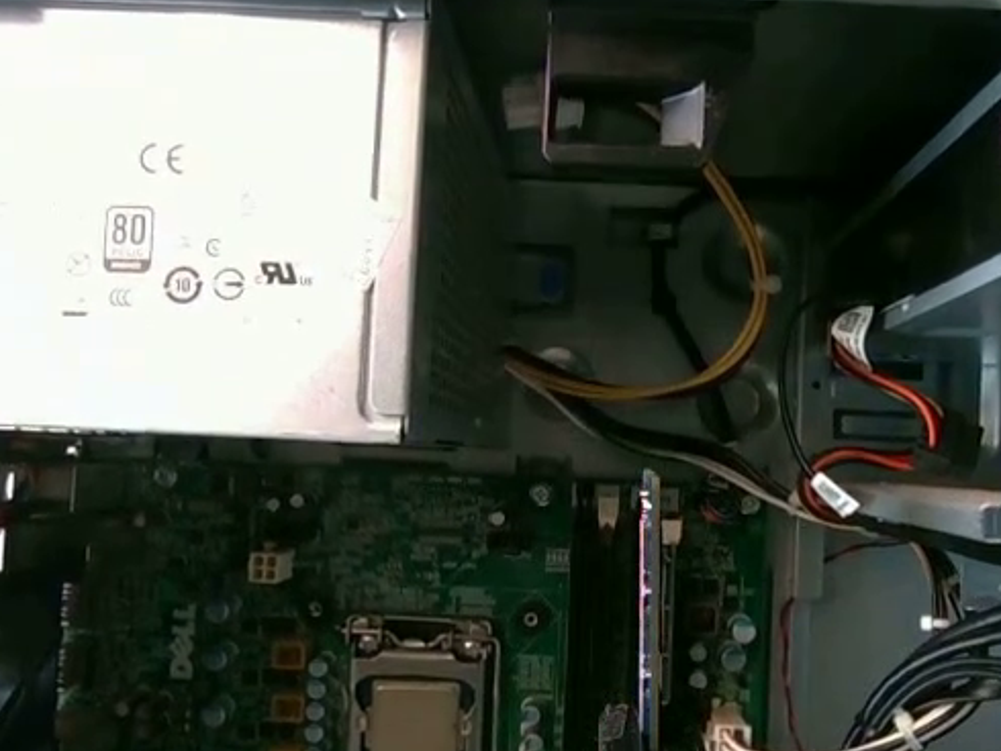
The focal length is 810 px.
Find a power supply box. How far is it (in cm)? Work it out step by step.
Pixel: (227, 229)
Edge pixels: (219, 436), (232, 13)
Span in the image = √((232 − 219)² + (436 − 13)²) = 423 px
True span ≈ 7.5 cm
Depth = focal length × true span ÷ span in the image = 810 × 7.5 ÷ 423 = 14.4 cm
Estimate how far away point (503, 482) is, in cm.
28.3
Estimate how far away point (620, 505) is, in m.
0.273
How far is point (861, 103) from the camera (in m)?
0.194
